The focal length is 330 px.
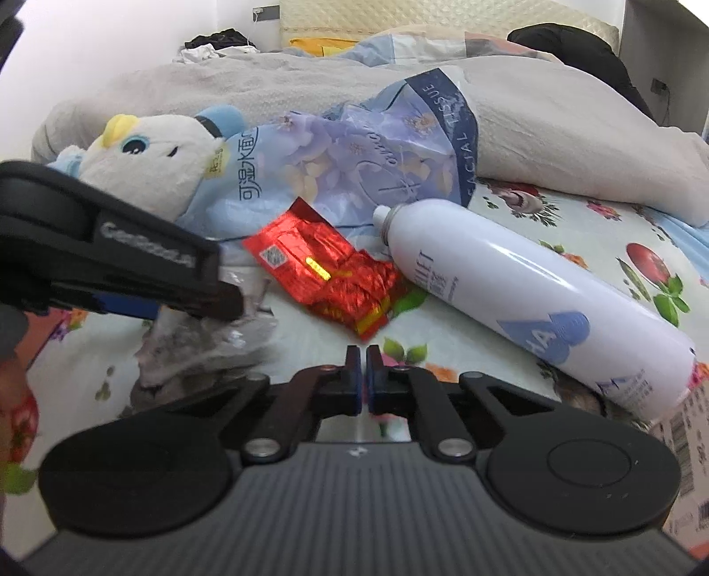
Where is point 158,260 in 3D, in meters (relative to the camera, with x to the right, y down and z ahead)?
(-0.054, -0.004, 0.077)

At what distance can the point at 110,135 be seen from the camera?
175 millimetres

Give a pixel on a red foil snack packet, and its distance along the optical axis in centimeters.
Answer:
(328,275), 19.8 centimeters

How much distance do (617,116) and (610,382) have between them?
1.707 ft

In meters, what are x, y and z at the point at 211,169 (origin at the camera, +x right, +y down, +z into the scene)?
(-0.110, -0.078, 0.218)

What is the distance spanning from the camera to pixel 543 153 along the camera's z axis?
319 millimetres

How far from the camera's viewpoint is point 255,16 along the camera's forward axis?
4.560 feet

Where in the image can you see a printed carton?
(683, 443)

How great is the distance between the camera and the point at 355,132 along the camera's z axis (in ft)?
0.716

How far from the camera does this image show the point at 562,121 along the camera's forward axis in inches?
13.24

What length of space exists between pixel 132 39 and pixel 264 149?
147.4 cm

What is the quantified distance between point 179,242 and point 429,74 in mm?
234

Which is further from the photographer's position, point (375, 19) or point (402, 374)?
point (375, 19)

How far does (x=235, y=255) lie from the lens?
223 mm

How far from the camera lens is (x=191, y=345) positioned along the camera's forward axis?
0.141 meters

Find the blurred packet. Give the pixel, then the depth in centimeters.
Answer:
(204, 346), 14.1 centimeters

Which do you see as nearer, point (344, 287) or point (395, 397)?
point (395, 397)

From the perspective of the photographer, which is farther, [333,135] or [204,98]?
[204,98]

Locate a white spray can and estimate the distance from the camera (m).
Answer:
(510, 288), 0.163 m

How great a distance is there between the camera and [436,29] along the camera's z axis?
63.7 centimetres

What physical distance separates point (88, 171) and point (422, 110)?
25.5 centimetres
